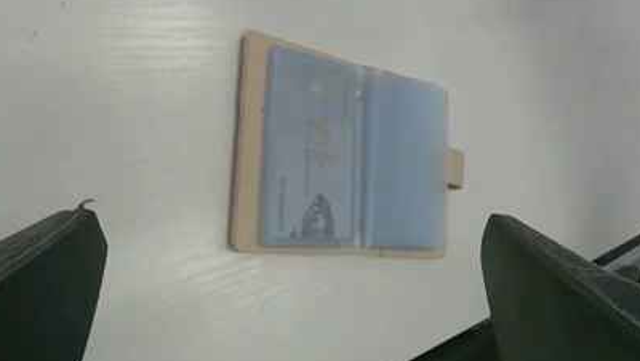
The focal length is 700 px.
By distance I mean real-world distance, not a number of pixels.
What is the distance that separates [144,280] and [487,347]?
25.6 cm

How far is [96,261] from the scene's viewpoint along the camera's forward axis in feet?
0.478

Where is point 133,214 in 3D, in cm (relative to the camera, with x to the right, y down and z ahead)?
(-7.7, 1.4, 28.6)

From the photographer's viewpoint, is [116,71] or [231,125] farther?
[231,125]

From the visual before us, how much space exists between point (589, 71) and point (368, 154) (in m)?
0.293

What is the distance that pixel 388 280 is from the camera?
0.394m

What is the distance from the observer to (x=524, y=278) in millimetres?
119

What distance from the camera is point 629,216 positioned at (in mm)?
619

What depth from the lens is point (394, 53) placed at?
0.404 meters

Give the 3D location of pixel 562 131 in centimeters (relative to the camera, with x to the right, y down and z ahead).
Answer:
(18.8, -3.8, 53.9)

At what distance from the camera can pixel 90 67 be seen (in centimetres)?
27.4

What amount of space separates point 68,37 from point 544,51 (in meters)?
0.374

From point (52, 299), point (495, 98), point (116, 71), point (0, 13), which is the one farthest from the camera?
point (495, 98)

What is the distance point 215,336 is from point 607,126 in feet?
1.383

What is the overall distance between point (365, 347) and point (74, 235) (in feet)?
0.889

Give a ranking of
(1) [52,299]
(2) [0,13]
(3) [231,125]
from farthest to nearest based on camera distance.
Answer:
1. (3) [231,125]
2. (2) [0,13]
3. (1) [52,299]

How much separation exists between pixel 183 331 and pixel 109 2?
142 millimetres

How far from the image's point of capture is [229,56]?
0.321m

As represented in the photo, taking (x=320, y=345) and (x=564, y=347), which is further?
(x=320, y=345)

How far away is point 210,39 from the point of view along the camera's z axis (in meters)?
0.314

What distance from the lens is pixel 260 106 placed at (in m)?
0.327

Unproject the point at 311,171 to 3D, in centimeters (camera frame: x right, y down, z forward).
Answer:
(-0.4, -0.5, 34.6)

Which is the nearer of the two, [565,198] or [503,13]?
[503,13]
